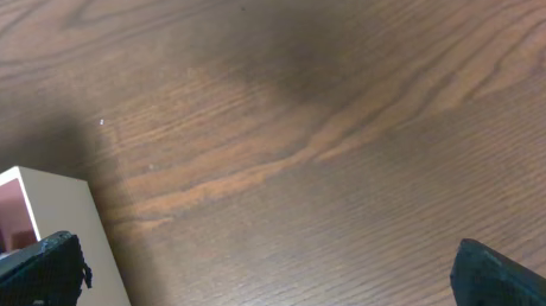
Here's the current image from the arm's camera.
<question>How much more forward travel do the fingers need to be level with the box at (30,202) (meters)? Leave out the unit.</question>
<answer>0.156</answer>
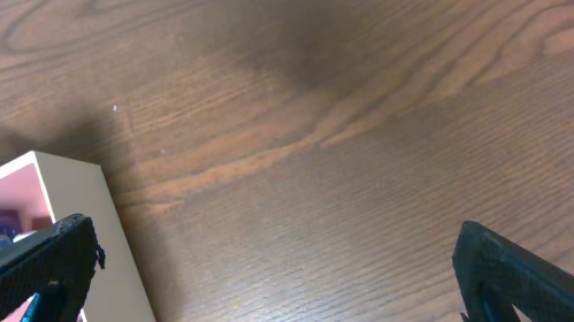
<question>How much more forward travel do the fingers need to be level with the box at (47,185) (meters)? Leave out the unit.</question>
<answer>0.158</answer>
